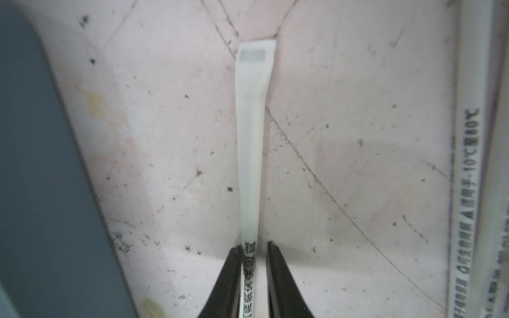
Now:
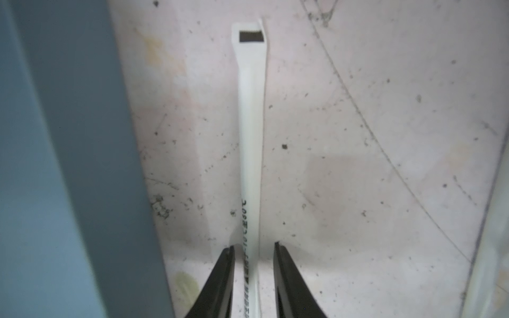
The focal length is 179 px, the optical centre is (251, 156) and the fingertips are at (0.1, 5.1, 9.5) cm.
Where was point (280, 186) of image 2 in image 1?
[229, 225]
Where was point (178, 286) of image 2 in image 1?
[145, 310]
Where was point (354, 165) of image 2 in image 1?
[300, 205]
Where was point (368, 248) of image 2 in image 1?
[322, 281]
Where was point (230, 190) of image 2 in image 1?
[182, 228]
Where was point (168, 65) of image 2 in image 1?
[111, 117]
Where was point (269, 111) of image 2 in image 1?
[211, 157]
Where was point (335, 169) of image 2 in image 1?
[282, 209]
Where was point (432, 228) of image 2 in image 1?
[385, 263]
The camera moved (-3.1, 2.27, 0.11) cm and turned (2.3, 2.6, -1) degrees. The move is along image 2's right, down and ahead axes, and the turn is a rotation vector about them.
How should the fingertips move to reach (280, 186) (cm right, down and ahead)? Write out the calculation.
Match in image 1: (229, 225)
Lens distortion: small
Without the rotation = (229, 225) rotated by (-2.3, -2.6, 1) degrees = (219, 233)
Disparity in x = 219 − 280 = -61 px
Pixels from centre = 219 − 251 = -32 px
Depth = (focal length × move right − pixels from centre × move ahead) ÷ disparity = (179 × (-3.1) − (-32) × 0.11) ÷ (-61) = (-554.9 − (-3.52)) ÷ (-61) = -551.38 ÷ (-61) = 9.0 cm
Right of the camera = (x − centre x) × depth ÷ focal length = (280 − 251) × 9.0 ÷ 179 = 1.5 cm
Down from the camera = (y − centre y) × depth ÷ focal length = (186 − 156) × 9.0 ÷ 179 = 1.5 cm
From the fingertips = (right, down, depth) − fingertips = (1.5, 1.5, 9.0) − (0.1, 5.1, 9.5) = (1.4, -3.6, -0.5) cm
Would closing now pinch that exact spot? no
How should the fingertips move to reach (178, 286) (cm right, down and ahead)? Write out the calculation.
Match in image 1: (145, 310)
Lens distortion: small
Without the rotation = (145, 310) rotated by (-2.3, -2.6, 1) degrees = (127, 326)
Disparity in x = 127 − 178 = -51 px
Pixels from centre = 127 − 251 = -124 px
Depth = (focal length × move right − pixels from centre × move ahead) ÷ disparity = (179 × (-3.1) − (-124) × 0.11) ÷ (-51) = (-554.9 − (-13.64)) ÷ (-51) = -541.26 ÷ (-51) = 10.6 cm
Right of the camera ≈ -4.4 cm
Down from the camera ≈ 7.2 cm
From the fingertips = (right, down, depth) − fingertips = (-4.4, 7.2, 10.6) − (0.1, 5.1, 9.5) = (-4.5, 2.1, 1.1) cm
Would closing now pinch that exact spot? no
